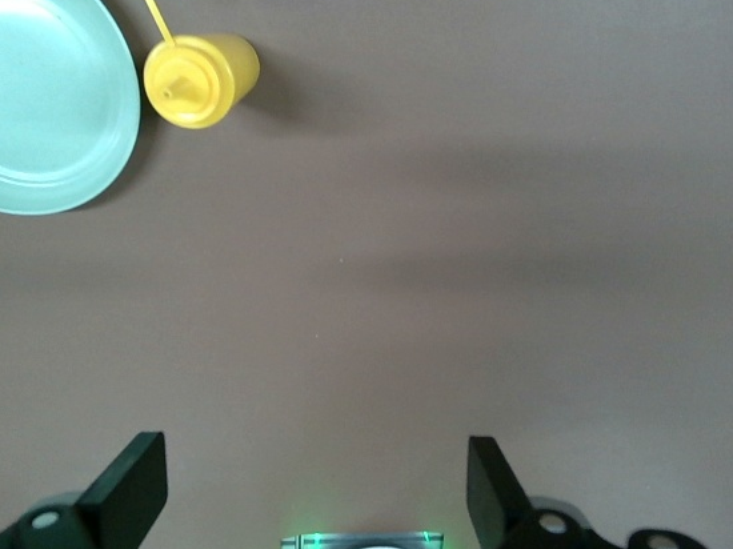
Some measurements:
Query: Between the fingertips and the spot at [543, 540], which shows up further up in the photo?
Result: The fingertips.
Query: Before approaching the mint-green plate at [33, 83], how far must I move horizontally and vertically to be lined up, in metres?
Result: 0.233 m left, 0.167 m up.
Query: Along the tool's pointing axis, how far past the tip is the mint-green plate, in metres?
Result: 0.251 m.
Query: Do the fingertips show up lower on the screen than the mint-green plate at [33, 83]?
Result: Yes.
